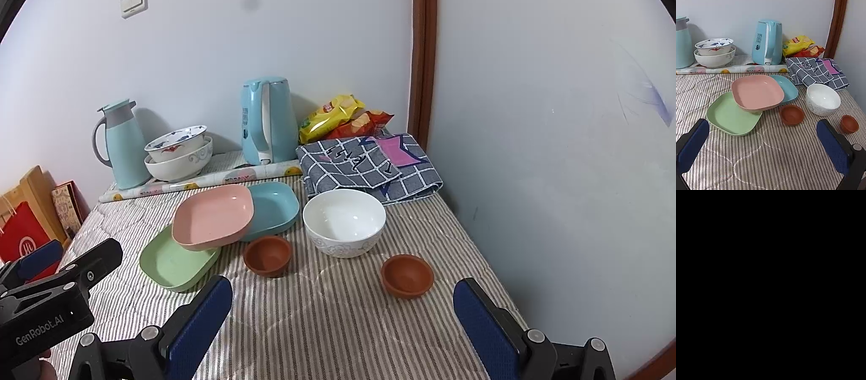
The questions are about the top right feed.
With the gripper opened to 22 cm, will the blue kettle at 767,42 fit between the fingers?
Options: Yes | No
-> Yes
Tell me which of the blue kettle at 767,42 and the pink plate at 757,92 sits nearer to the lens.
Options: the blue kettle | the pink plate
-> the pink plate
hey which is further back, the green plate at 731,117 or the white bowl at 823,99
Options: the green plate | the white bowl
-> the white bowl
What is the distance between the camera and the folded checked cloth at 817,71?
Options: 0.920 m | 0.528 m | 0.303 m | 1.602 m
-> 0.528 m
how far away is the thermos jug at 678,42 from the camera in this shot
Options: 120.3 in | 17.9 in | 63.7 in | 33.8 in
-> 17.9 in
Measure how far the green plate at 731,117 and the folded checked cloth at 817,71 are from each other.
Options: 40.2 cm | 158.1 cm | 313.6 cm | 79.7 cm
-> 40.2 cm
